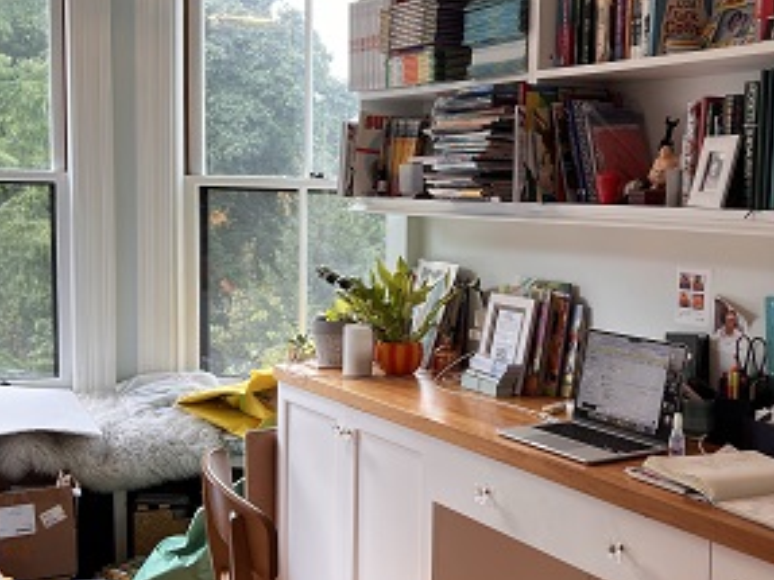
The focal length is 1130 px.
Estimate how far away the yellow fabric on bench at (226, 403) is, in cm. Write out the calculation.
Opposite edges: (178, 407), (274, 373)
Actual span ≈ 34.6 cm
Span in pixels = sqrt((274 - 178)^2 + (407 - 373)^2) = 102 px
Distance from the camera = focal length * actual span / span in pixels = 1130 * 34.6 / 102 = 383.3 cm
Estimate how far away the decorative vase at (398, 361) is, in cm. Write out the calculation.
Opposite edges: (374, 358), (422, 358)
Actual span ≈ 13.2 cm
Span in pixels = 422 - 374 = 48 px
Distance from the camera = focal length * actual span / span in pixels = 1130 * 13.2 / 48 = 310.8 cm
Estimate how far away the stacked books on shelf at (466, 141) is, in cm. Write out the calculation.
Opposite edges: (472, 83), (472, 200)
Actual span ≈ 28.9 cm
Span in pixels = 200 - 83 = 117 px
Distance from the camera = focal length * actual span / span in pixels = 1130 * 28.9 / 117 = 279.1 cm
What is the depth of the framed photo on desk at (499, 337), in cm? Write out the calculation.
Opposite edges: (512, 293), (495, 373)
Actual span ≈ 20.9 cm
Span in pixels = sqrt((512 - 495)^2 + (373 - 293)^2) = 82 px
Distance from the camera = focal length * actual span / span in pixels = 1130 * 20.9 / 82 = 288.0 cm
